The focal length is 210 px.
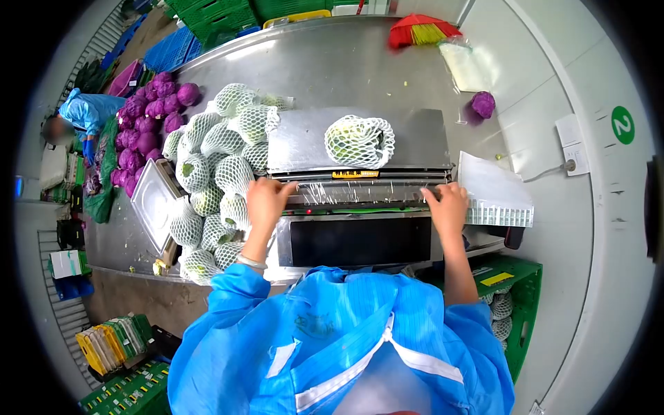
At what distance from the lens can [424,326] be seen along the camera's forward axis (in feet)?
0.59

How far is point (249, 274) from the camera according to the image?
1.231ft

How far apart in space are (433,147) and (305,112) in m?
0.36

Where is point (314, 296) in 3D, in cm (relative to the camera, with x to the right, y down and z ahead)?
(-3.1, 12.2, 27.8)

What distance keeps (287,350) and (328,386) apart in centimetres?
5.9

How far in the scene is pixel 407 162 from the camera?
510 mm

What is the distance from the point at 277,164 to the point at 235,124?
196 millimetres

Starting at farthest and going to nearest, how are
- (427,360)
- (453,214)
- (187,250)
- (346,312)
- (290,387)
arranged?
(187,250), (453,214), (346,312), (427,360), (290,387)

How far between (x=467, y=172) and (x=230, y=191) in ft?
2.57

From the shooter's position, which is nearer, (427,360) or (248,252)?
(427,360)

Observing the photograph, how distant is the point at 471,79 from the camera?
2.137 ft

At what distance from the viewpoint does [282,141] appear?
0.52 m

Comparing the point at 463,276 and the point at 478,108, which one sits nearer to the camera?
the point at 463,276

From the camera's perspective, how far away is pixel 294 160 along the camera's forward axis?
0.52 m

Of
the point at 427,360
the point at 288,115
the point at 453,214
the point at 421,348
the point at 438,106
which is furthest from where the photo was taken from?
the point at 438,106

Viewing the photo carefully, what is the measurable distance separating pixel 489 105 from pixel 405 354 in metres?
0.85

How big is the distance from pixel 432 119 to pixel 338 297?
520 millimetres

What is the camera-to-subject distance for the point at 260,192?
446 millimetres

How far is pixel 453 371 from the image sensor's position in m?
0.13

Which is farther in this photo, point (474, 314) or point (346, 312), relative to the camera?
point (474, 314)

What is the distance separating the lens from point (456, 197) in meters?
0.41

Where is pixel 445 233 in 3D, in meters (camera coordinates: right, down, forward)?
(0.227, 0.050, 0.398)

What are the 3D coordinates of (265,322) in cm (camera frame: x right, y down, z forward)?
(-9.0, 14.4, 23.4)
